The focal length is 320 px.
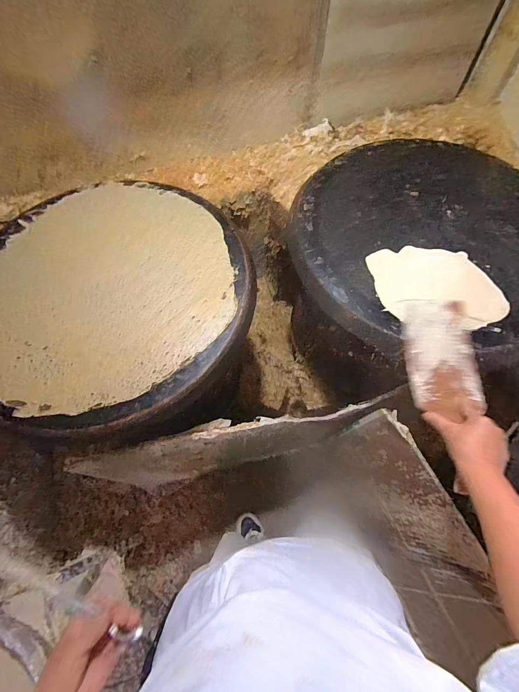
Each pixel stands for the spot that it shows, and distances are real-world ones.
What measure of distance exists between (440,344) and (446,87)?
89.7 cm

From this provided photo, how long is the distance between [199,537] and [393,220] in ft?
3.86

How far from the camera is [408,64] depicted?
0.87 m

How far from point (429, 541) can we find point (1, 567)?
3.346 ft

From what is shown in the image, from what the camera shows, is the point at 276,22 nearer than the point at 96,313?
No

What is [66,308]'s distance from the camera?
636mm

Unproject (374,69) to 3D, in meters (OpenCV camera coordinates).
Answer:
(0.318, -0.772, 0.853)

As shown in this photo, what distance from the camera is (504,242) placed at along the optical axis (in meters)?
0.67

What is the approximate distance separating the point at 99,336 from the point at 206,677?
1.747 ft

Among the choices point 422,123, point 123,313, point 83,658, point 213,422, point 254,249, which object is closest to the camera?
point 83,658

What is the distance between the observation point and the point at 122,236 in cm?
71.4

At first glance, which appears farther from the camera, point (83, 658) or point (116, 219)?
point (116, 219)

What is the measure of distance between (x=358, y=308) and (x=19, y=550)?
107.4 cm

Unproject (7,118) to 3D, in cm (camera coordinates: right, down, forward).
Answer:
(-59.7, -54.0, 72.0)

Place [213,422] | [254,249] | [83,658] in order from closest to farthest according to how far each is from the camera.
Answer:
1. [83,658]
2. [213,422]
3. [254,249]

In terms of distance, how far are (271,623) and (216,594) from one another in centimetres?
12.7

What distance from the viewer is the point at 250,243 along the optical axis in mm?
1179

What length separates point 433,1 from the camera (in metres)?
0.77

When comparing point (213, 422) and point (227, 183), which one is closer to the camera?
point (213, 422)

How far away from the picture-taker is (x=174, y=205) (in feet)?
2.46

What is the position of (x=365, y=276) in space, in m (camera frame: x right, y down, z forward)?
(0.220, -0.148, 0.660)

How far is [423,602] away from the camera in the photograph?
851 millimetres

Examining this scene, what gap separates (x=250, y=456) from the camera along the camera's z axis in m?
1.24
